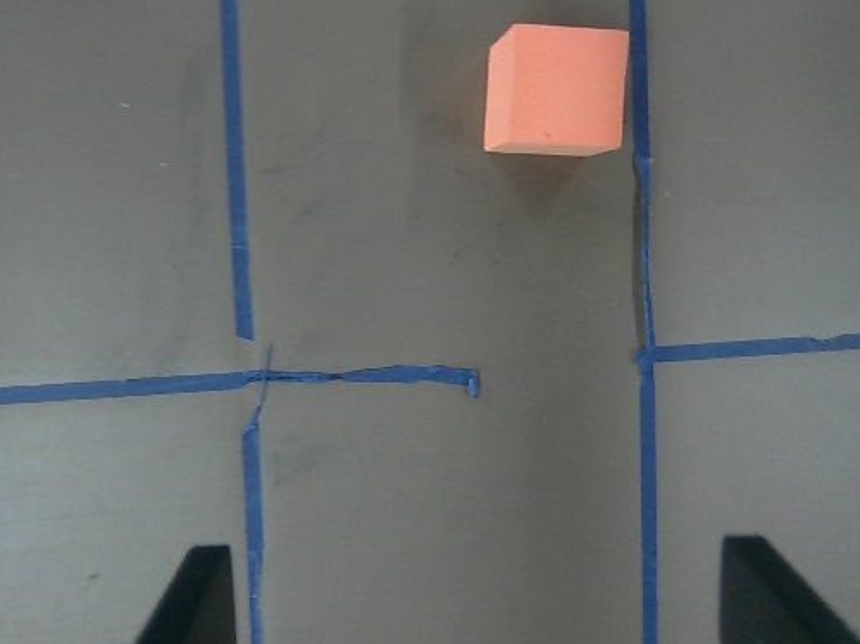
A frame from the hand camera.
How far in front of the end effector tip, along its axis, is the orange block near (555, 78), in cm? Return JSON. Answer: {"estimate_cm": 26.1}
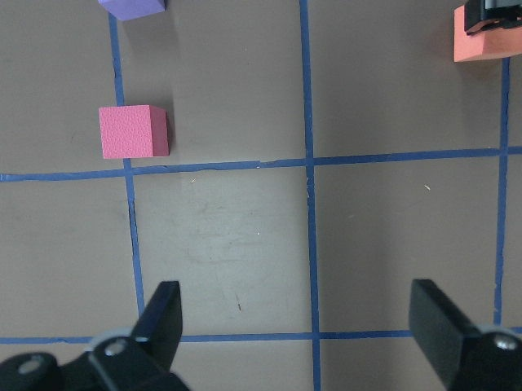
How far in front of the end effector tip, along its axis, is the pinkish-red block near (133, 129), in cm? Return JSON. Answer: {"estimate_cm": 29.6}
